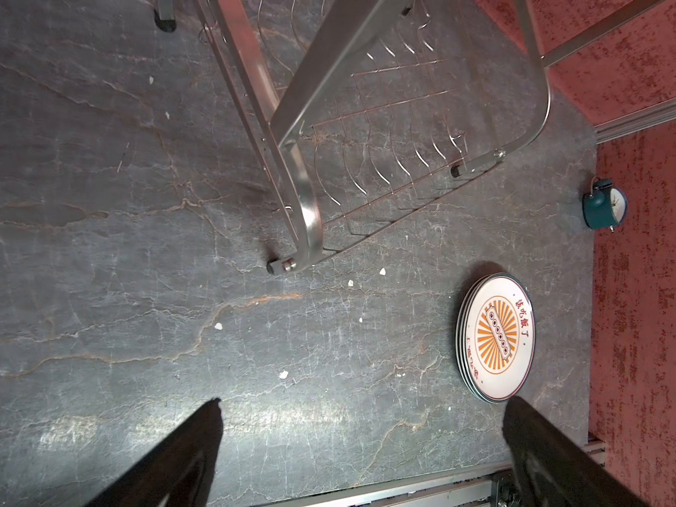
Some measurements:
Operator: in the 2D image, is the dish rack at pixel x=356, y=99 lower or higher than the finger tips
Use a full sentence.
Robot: The dish rack at pixel x=356, y=99 is higher in the 2D image.
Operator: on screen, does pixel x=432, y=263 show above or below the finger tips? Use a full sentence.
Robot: Pixel x=432, y=263 appears above the finger tips in the image.
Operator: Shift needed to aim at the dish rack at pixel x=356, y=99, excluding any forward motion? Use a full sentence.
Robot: The gripper is lined up with the dish rack at pixel x=356, y=99 once it moves 0.4 centimetres left and 8.7 centimetres up.
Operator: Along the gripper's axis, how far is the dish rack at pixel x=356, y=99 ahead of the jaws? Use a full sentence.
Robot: Looking down the gripper's axis, the fingertips are behind the dish rack at pixel x=356, y=99 by 33.9 centimetres.
